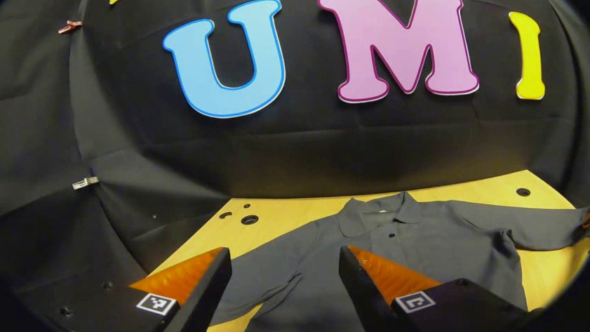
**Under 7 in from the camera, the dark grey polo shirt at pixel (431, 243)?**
No

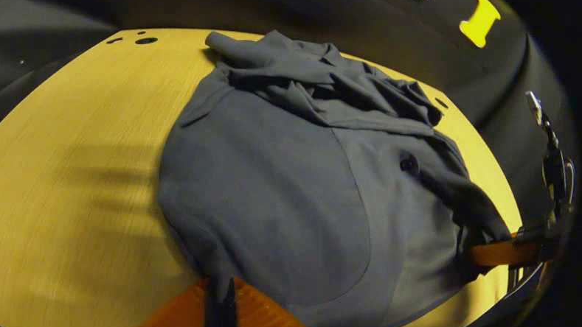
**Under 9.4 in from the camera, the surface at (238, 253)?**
Yes

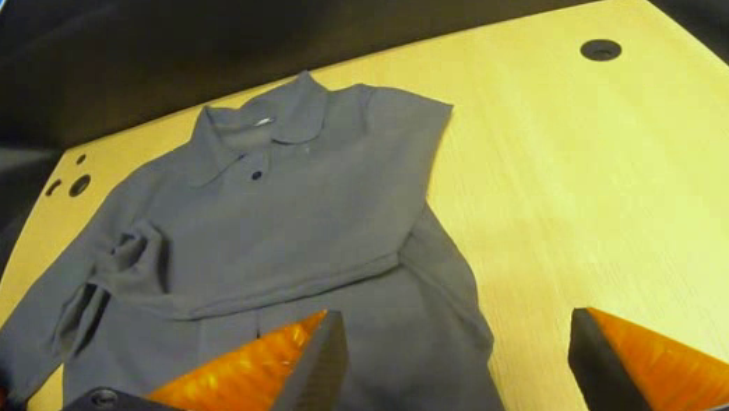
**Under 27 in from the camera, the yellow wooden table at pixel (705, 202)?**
Yes

